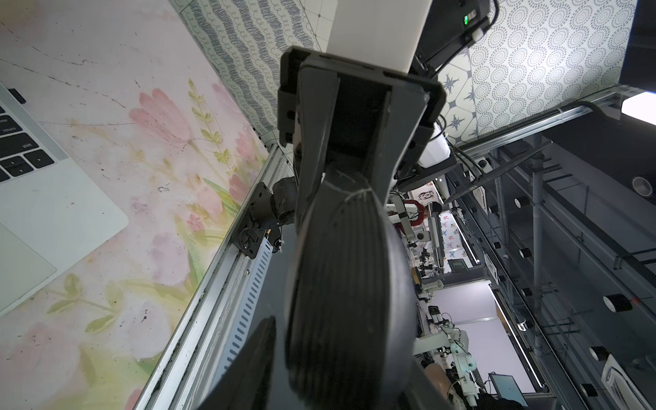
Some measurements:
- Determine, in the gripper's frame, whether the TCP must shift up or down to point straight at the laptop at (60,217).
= down
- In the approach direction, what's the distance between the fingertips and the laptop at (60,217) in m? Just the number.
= 0.151
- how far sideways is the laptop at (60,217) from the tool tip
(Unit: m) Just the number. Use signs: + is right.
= -0.283
